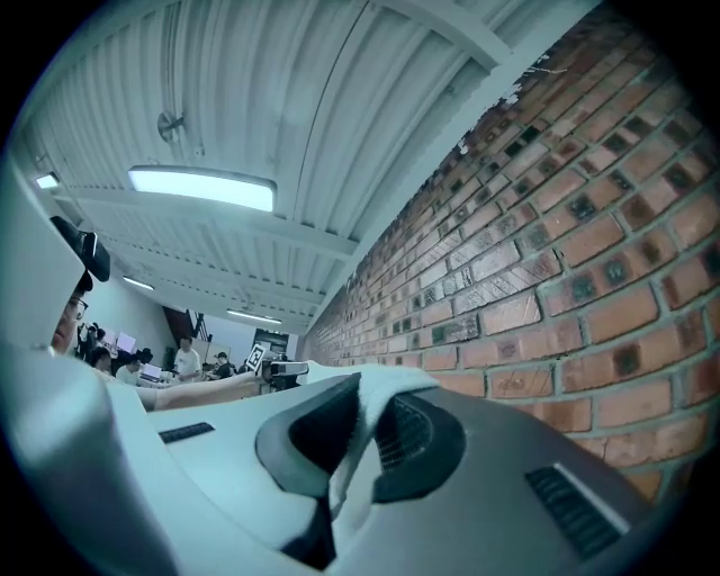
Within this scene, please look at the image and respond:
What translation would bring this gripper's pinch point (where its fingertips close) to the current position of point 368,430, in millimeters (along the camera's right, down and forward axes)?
(10, 26, -26)

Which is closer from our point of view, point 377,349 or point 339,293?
point 377,349

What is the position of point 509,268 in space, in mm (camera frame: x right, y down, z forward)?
(287, -47, 272)

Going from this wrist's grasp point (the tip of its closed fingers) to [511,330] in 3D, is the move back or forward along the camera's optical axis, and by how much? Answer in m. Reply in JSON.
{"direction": "forward", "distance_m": 0.139}

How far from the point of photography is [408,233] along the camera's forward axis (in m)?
0.67

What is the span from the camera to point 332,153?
91.2 cm

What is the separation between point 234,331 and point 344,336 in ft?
20.08

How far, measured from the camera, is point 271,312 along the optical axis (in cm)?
377.8

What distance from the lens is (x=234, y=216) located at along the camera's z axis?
1.25m

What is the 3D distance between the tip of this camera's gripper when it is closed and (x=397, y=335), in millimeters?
500

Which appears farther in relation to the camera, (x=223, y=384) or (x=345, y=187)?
(x=345, y=187)

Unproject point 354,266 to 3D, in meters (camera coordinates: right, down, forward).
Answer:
(-0.064, -0.205, 1.321)

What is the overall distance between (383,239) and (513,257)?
71.1 centimetres

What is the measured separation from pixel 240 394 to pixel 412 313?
1.809ft

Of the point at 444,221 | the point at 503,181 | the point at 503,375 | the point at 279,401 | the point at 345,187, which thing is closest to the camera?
the point at 279,401

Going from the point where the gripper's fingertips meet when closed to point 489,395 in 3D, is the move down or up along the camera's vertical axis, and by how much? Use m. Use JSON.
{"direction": "down", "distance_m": 0.140}

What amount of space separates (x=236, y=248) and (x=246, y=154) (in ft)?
4.34

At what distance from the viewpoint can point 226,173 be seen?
641 millimetres

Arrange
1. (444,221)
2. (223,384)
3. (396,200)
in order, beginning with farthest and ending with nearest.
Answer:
(396,200) → (444,221) → (223,384)

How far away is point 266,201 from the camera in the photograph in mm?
794

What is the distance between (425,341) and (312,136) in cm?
125.0

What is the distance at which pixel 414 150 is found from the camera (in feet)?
2.80

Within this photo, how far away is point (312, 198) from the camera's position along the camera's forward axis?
1239mm

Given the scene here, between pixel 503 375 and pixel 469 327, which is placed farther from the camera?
pixel 469 327

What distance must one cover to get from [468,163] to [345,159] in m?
0.84

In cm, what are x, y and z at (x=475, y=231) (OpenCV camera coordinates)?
(27.9, -15.2, 36.4)

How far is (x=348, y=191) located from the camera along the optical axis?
1176 millimetres
